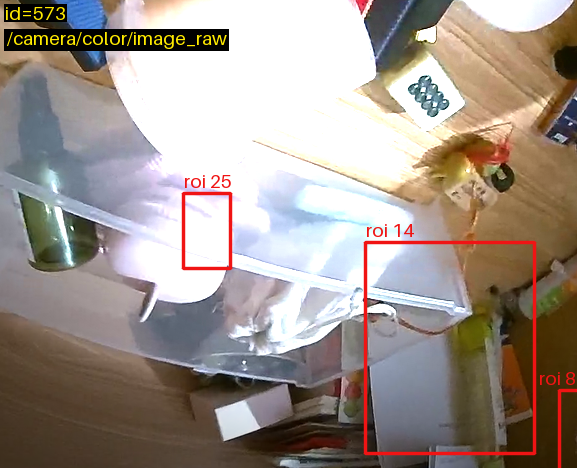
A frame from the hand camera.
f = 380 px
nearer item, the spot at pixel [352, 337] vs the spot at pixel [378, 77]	the spot at pixel [378, 77]
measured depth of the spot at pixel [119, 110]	6in
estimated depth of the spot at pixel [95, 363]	13in
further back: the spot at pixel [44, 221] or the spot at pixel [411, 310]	the spot at pixel [411, 310]
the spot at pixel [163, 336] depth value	10in
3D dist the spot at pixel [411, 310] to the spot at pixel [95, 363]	11in
